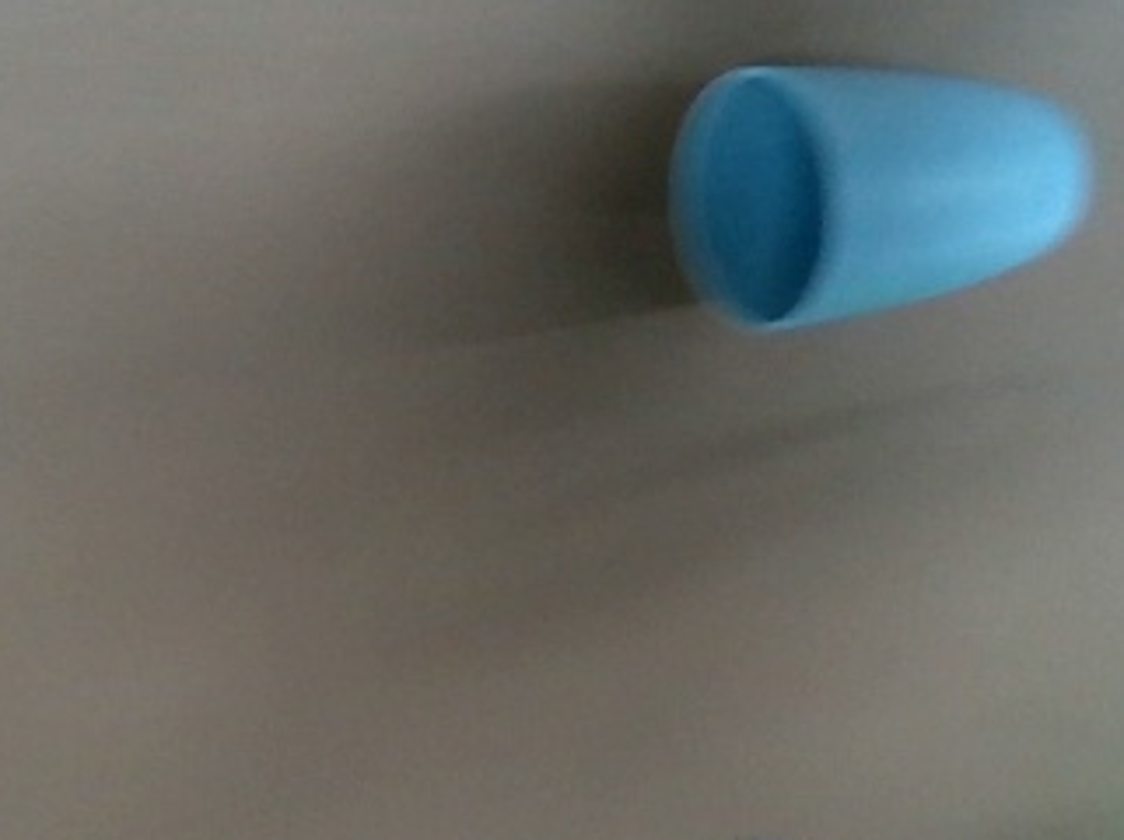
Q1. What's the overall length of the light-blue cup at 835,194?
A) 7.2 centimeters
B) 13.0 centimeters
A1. B

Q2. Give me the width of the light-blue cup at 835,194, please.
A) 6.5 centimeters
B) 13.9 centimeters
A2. A

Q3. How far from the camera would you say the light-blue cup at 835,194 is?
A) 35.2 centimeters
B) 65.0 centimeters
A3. A

